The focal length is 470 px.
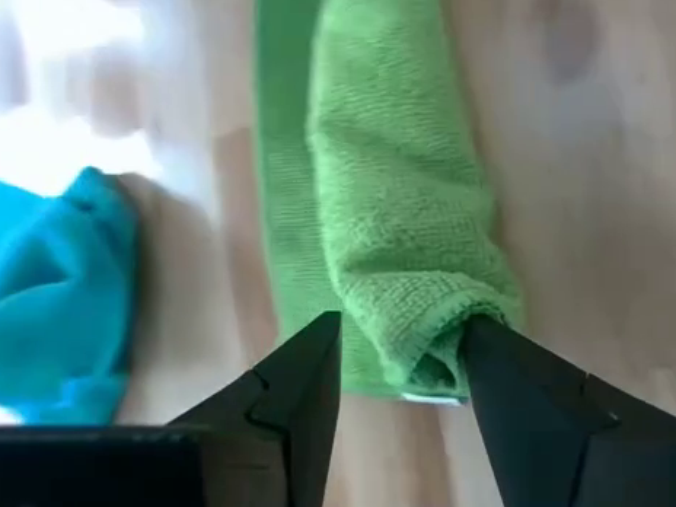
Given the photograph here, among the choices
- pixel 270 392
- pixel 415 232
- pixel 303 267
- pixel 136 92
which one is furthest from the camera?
pixel 136 92

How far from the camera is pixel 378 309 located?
0.114 m

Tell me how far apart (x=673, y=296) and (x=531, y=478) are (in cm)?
10.6

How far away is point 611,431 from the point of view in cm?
5.5

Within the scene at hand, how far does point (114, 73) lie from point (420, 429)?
0.248 meters

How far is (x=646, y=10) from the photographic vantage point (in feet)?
0.488

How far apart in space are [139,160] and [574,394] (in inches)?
9.82

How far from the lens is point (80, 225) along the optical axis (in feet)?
0.754

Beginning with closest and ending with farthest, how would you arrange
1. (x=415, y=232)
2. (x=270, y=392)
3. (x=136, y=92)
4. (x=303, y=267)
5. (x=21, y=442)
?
(x=21, y=442)
(x=270, y=392)
(x=415, y=232)
(x=303, y=267)
(x=136, y=92)

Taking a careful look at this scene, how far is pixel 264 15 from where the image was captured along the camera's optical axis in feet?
0.647

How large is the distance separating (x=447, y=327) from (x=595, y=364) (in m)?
0.075

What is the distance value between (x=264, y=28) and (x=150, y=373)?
0.582ft

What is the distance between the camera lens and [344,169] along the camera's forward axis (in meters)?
0.147

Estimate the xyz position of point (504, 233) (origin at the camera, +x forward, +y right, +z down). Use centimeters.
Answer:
(16.5, 6.0, -0.7)

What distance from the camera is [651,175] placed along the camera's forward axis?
0.482 ft

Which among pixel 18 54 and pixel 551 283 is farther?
pixel 18 54

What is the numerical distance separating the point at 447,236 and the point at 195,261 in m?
0.141

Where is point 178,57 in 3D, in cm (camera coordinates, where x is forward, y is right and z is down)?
(25.0, -8.2, -10.2)

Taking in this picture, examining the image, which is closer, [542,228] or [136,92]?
[542,228]

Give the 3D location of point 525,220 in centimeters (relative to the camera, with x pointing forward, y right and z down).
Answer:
(16.3, 6.7, -1.2)

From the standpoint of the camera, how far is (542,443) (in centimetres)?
6.7

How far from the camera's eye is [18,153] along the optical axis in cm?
30.6

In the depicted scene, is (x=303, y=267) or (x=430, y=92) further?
(x=303, y=267)
